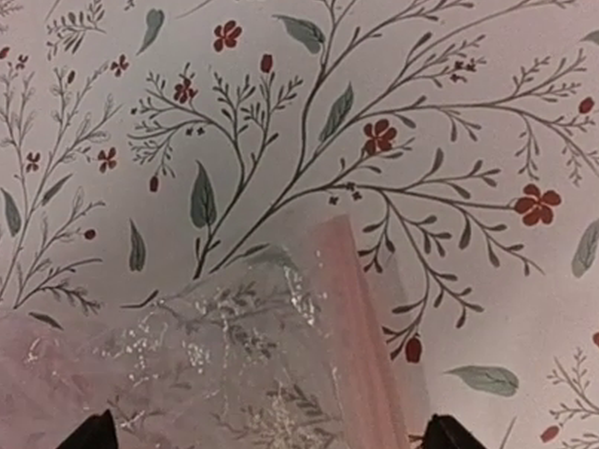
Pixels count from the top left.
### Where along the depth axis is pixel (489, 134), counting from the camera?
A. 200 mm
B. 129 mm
A

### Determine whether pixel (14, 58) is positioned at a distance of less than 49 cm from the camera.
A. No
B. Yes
B

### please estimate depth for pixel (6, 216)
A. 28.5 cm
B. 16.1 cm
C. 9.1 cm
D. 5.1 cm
A

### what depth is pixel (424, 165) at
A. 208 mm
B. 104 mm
A

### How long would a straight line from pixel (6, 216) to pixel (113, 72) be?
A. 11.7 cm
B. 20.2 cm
A

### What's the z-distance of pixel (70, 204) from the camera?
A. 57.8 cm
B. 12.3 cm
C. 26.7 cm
C

